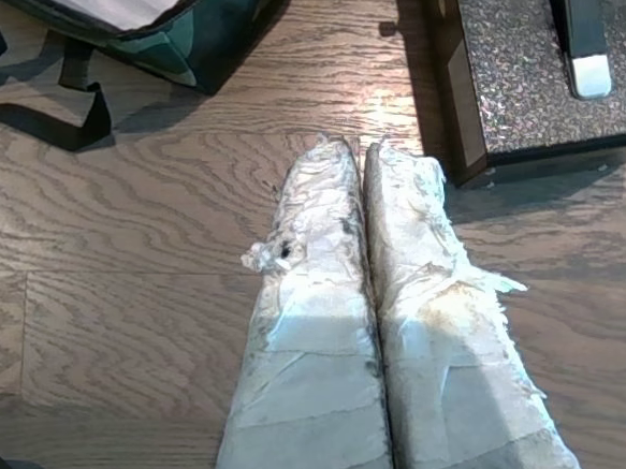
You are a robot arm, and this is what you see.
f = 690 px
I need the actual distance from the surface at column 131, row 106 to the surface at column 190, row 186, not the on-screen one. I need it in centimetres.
approx. 9.3 cm
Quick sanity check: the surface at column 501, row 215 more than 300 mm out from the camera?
yep
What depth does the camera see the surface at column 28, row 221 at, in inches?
approx. 24.1 in
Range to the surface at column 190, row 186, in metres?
approx. 0.616 m
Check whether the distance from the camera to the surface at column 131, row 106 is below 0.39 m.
nope
